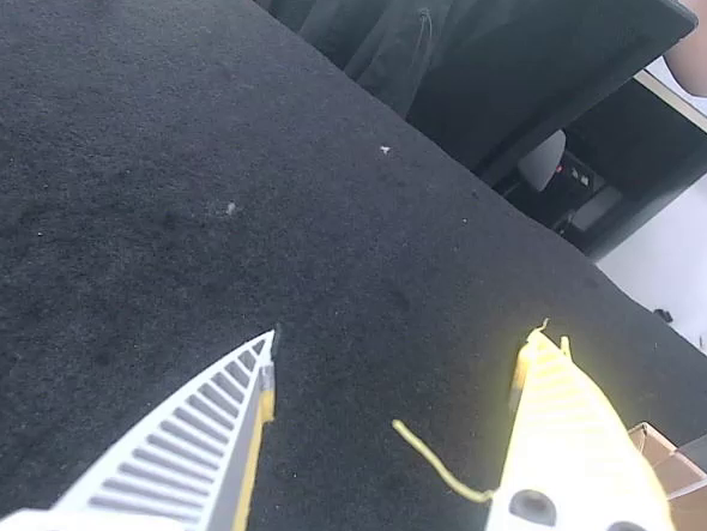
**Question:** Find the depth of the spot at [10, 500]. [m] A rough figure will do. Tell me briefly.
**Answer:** The spot at [10, 500] sits 0.15 m from the camera.

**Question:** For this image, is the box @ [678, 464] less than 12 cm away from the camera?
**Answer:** No

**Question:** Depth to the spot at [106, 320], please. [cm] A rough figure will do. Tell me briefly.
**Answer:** The spot at [106, 320] has a depth from the camera of 20 cm.

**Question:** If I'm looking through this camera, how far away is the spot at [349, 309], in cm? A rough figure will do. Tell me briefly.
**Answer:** From where the picture was taken, the spot at [349, 309] is about 26 cm away.

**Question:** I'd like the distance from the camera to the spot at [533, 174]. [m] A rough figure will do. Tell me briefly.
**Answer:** Along the camera's viewing axis, the spot at [533, 174] is 0.81 m out.

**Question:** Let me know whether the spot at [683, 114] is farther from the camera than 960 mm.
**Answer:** Yes

